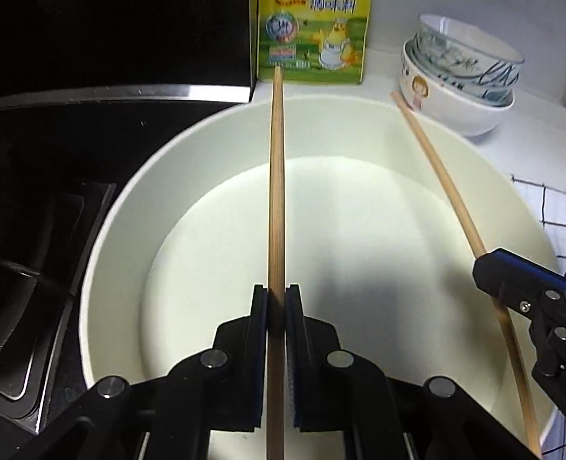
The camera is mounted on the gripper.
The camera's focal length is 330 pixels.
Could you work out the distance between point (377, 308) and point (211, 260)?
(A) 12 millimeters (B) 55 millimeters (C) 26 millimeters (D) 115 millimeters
D

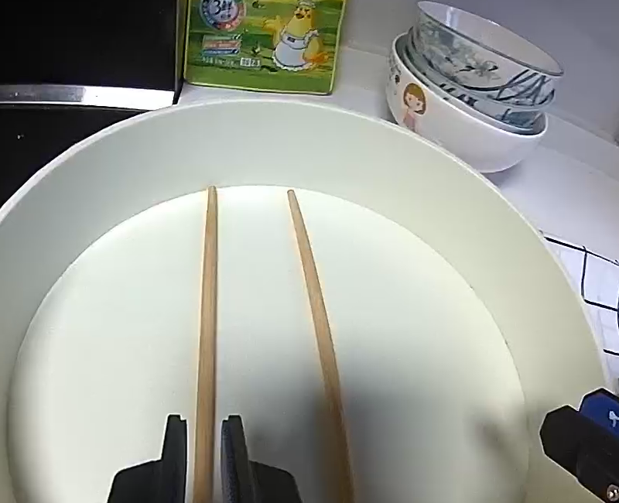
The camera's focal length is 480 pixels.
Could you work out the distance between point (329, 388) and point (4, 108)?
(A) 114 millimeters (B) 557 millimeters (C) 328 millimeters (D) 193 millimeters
C

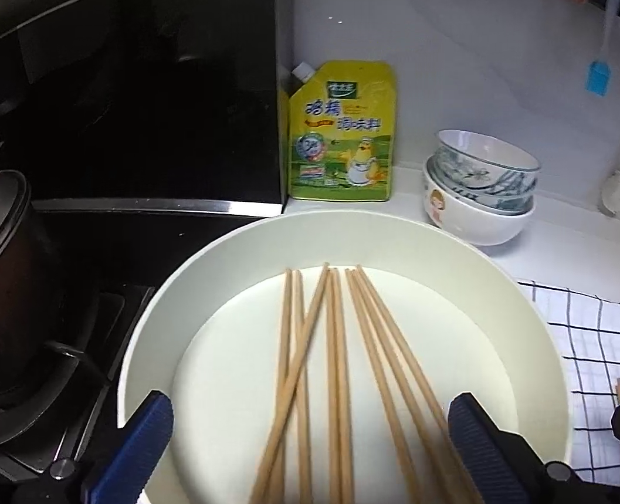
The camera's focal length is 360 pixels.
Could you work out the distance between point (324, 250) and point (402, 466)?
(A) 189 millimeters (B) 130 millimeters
A

